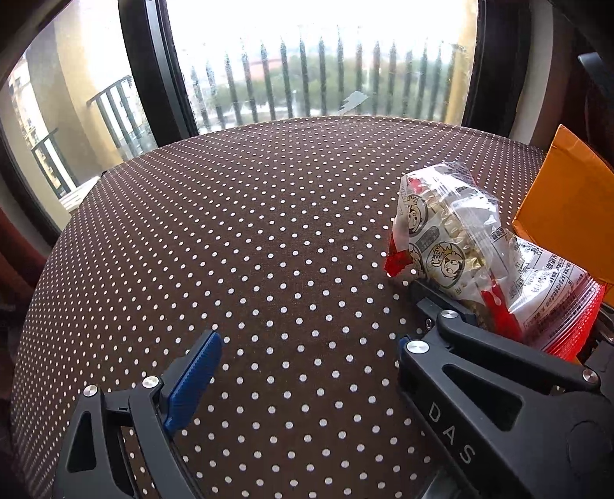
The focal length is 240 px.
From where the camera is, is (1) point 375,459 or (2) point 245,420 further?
(2) point 245,420

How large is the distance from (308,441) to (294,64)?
621 mm

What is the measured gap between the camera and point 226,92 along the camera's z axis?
0.47 metres

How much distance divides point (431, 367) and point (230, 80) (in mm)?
616

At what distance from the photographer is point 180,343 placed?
15.1 centimetres

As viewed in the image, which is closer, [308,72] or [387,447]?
[387,447]

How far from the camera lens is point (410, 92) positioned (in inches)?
18.63

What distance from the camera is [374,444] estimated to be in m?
0.10

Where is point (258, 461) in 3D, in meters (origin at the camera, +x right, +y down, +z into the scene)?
(-0.030, 0.124, 0.100)

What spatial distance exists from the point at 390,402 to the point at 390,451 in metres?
0.03

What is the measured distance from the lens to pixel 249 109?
1.678ft

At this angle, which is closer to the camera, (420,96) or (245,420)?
(245,420)

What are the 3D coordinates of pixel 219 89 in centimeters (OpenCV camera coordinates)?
(-20.6, -38.4, 45.5)

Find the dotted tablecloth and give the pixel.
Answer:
[244, 238]

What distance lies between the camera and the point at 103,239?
238 millimetres

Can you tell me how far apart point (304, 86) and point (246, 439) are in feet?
2.03

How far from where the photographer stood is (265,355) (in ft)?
0.47

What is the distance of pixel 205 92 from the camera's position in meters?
0.45
